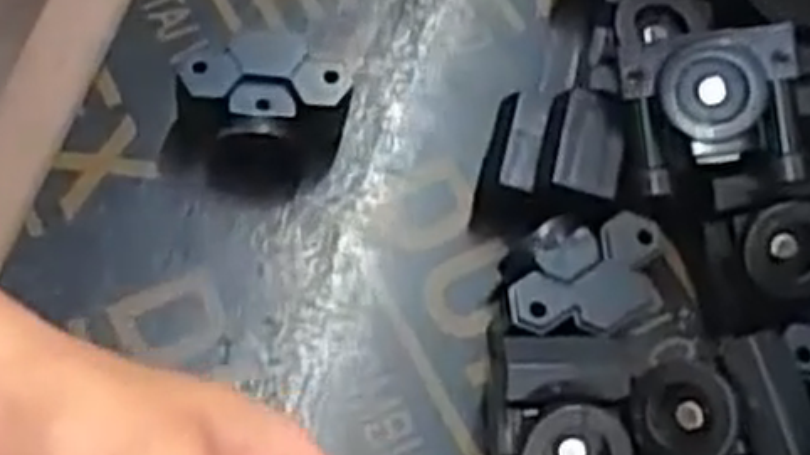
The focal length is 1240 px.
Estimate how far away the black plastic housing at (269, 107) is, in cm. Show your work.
Opposite edges: (174, 117), (348, 117)
Real size ≈ 6.0 cm
Apparent size = 348 - 174 = 174 px
Distance = focal length · real size / apparent size = 1240 · 6.0 / 174 = 42.8 cm
